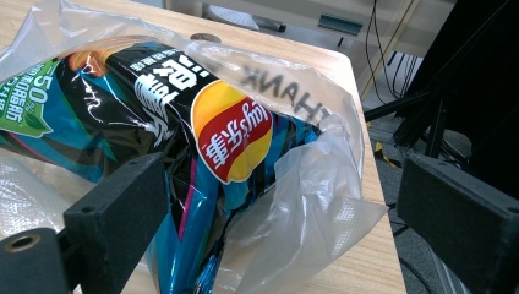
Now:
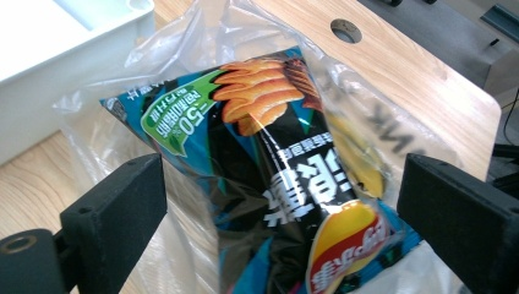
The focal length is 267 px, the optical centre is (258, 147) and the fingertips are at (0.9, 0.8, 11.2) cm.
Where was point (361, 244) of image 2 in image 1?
[243, 117]
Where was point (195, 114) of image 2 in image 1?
[42, 80]
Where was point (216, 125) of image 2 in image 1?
[68, 80]
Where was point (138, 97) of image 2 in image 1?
out of view
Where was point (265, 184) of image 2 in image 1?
[136, 107]
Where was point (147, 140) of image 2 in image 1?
[3, 139]
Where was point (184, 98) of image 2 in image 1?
[27, 74]
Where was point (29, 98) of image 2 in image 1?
out of view
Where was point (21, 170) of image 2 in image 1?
out of view
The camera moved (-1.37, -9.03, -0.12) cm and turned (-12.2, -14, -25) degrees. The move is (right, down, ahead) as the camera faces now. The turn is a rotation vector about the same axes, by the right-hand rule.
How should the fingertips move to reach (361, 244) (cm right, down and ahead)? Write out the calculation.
Same point in image 1: (243, 117)
Lens distortion: small
With the camera's turn undone = (243, 117) rotated by (12.2, 14, 25) degrees = (336, 68)
Disparity in y = 68 - 244 = -176 px
Pixels from centre = 68 - 147 = -79 px
Depth = (focal length * move down - pixels from centre * move ahead) / disparity = (267 * (-9.03) - (-79) * (-0.12)) / (-176) = (-2411.01 - 9.48) / (-176) = -2420.49 / (-176) = 13.8 cm
Right of the camera = (x - centre x) * depth / focal length = (361 - 258) * 13.8 / 267 = 5.3 cm
Down from the camera = (y - centre y) * depth / focal length = (244 - 147) * 13.8 / 267 = 5.0 cm
From the fingertips = (right, down, depth) - fingertips = (5.3, 5.0, 13.8) - (0.9, 0.8, 11.2) = (4.4, 4.2, 2.6) cm
Between the fingers? no
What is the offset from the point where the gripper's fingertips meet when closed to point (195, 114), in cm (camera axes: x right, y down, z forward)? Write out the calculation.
Same point in image 1: (42, 80)
Lens distortion: small
With the camera's turn undone = (42, 80) rotated by (12.2, 14, 25) degrees = (172, -41)
Disparity in y = -41 - 114 = -155 px
Pixels from centre = -41 - 147 = -188 px
Depth = (focal length * move down - pixels from centre * move ahead) / disparity = (267 * (-9.03) - (-188) * (-0.12)) / (-155) = (-2411.01 - 22.56) / (-155) = -2433.57 / (-155) = 15.7 cm
Right of the camera = (x - centre x) * depth / focal length = (195 - 258) * 15.7 / 267 = -3.7 cm
Down from the camera = (y - centre y) * depth / focal length = (114 - 147) * 15.7 / 267 = -1.9 cm
From the fingertips = (right, down, depth) - fingertips = (-3.7, -1.9, 15.7) - (0.9, 0.8, 11.2) = (-4.6, -2.7, 4.5) cm
Between the fingers? no
